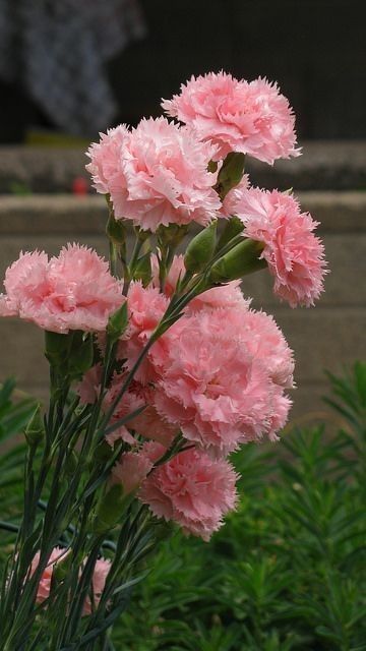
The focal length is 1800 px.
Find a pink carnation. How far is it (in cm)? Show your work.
Position in the image: (224, 378)
Edge pixels: (206, 449), (243, 305)
Size in the image = √((243 - 206)² + (449 - 305)²) = 149 px
Actual size ≈ 6.2 cm
Distance from the camera = focal length · actual size / size in the image = 1800 · 6.2 / 149 = 74.9 cm
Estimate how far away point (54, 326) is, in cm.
74.9
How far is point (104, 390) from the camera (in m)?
0.773
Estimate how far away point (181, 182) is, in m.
0.744
